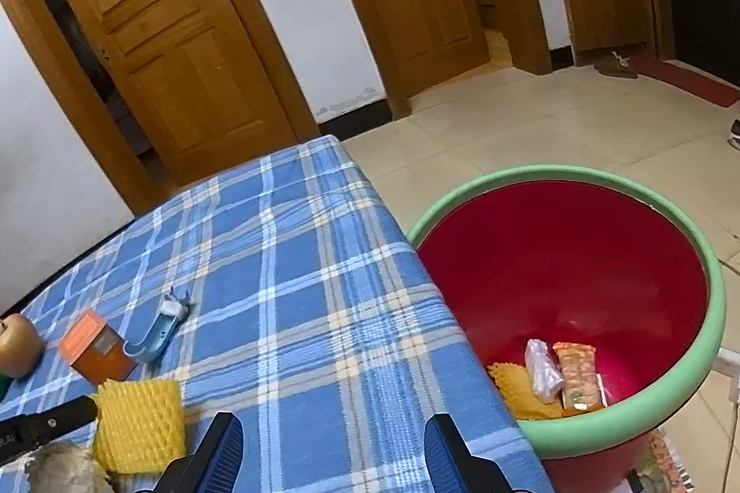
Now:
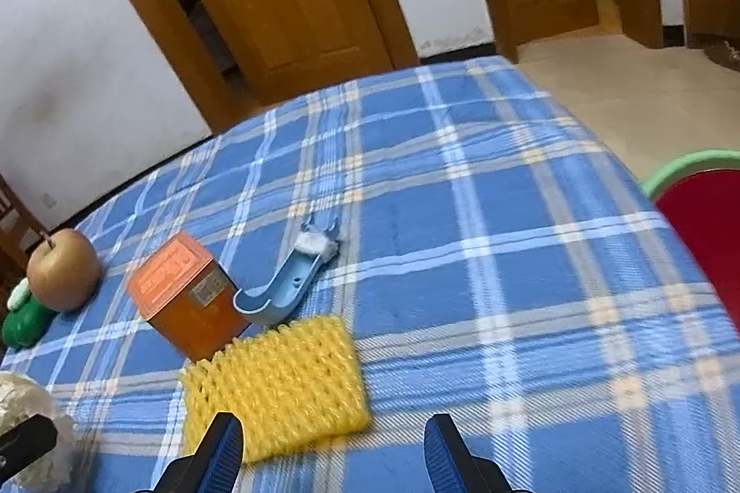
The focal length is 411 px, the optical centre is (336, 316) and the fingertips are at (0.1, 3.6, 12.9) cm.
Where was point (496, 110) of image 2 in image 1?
[306, 188]
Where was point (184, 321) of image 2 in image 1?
[93, 365]
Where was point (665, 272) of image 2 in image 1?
[392, 283]
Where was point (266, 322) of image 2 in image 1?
[145, 361]
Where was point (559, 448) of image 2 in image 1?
[297, 410]
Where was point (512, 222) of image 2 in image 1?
[294, 273]
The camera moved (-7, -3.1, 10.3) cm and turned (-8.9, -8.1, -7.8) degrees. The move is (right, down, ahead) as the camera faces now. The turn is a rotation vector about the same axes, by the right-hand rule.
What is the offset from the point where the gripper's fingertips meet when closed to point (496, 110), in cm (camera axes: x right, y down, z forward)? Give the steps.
Same point in image 1: (306, 188)
Lens distortion: too large to triangulate
Depth ≈ 24.8 cm
Right of the camera ≈ 11.3 cm
Down from the camera ≈ -14.5 cm
From the fingertips = (right, down, depth) - fingertips = (11.3, -14.5, 24.8) - (0.1, 3.6, 12.9) = (11.2, -18.1, 11.9) cm
Between the fingers? no
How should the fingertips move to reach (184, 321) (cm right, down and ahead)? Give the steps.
Same point in image 1: (93, 365)
Lens distortion: too large to triangulate
Depth ≈ 18.4 cm
Right of the camera ≈ -7.2 cm
Down from the camera ≈ 0.2 cm
From the fingertips = (right, down, depth) - fingertips = (-7.2, 0.2, 18.4) - (0.1, 3.6, 12.9) = (-7.3, -3.4, 5.5) cm
Between the fingers? no
